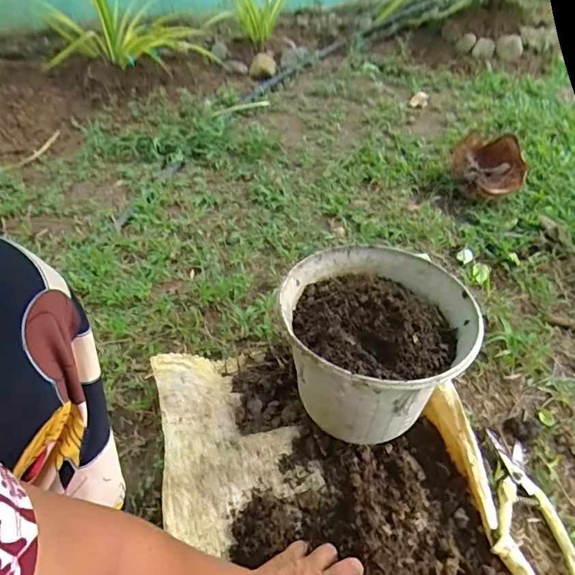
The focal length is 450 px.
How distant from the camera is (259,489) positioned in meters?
0.578

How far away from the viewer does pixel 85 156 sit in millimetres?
1094

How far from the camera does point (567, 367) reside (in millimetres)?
704

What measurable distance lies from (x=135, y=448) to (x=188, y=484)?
0.106 m

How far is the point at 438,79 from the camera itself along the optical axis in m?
1.359

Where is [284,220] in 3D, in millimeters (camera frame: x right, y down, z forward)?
(-6, -138, 922)

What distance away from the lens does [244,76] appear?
1329mm

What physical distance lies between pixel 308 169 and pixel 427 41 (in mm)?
802

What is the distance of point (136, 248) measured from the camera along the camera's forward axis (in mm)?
858

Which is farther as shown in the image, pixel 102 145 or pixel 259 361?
pixel 102 145

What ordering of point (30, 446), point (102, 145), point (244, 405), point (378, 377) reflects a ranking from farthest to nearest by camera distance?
point (102, 145), point (244, 405), point (378, 377), point (30, 446)

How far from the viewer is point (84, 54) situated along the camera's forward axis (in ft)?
4.614

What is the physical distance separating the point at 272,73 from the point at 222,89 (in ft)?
0.591

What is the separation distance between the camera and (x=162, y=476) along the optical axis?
569 millimetres

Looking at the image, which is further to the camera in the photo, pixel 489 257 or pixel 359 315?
pixel 489 257

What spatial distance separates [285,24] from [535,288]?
126.7cm

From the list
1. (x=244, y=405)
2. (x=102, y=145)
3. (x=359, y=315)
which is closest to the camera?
(x=359, y=315)

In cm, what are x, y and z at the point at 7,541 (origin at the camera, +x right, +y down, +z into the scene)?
(-12.3, 11.1, 19.7)

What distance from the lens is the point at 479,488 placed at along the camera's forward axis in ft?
1.801

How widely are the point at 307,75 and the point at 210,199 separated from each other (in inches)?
24.31

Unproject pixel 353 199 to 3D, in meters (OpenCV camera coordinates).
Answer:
(0.142, -0.189, 0.968)

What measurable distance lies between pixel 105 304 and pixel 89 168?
448 mm

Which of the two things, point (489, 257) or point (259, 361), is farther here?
point (489, 257)
